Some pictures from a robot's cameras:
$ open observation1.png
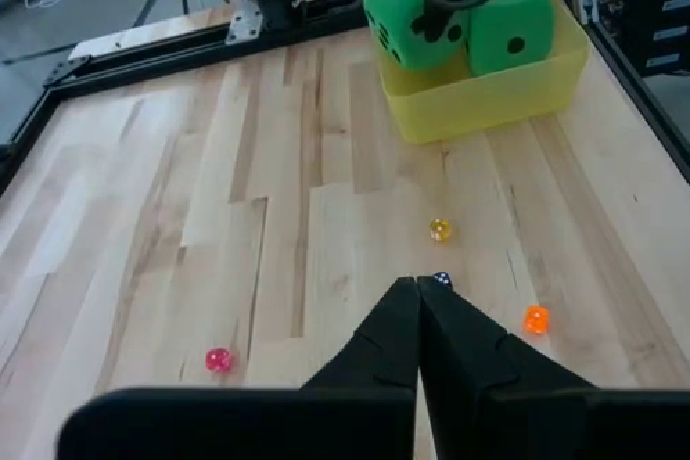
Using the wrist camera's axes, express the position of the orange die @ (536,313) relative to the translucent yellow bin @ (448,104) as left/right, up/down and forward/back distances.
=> Right 4.4 cm; down 16.9 cm; back 10.7 cm
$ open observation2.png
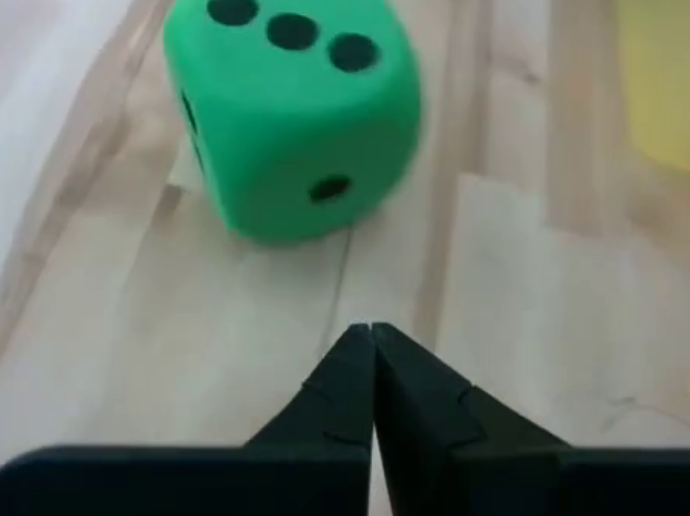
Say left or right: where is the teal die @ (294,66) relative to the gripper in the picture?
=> Left
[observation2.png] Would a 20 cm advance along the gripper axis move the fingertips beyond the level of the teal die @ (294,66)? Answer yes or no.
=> Yes
